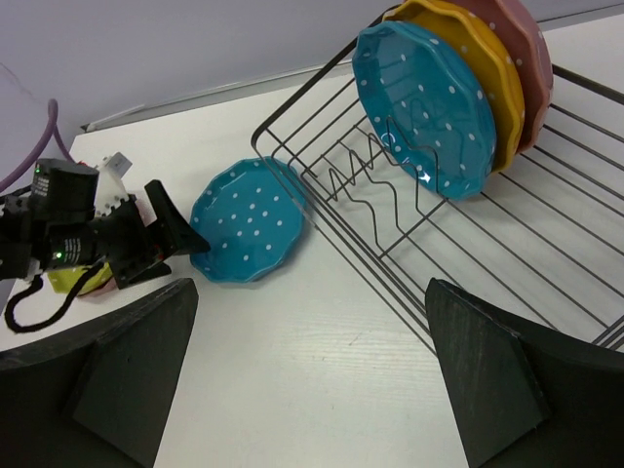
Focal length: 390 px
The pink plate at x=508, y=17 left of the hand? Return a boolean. false
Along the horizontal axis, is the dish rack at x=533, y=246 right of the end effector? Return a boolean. true
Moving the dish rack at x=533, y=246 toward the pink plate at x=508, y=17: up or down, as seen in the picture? up
